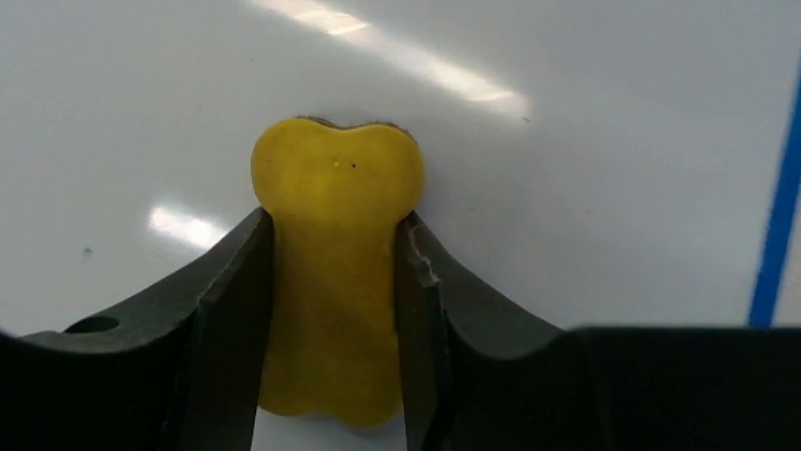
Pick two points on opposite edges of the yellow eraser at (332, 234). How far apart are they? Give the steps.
Physical size ≈ 6.8 cm
Opposite edges: (317, 411), (341, 128)
Size in the image = √((341 - 317)² + (411 - 128)²) = 284 px
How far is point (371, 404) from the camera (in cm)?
13.5
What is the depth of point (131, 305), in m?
0.09
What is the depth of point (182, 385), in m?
0.07
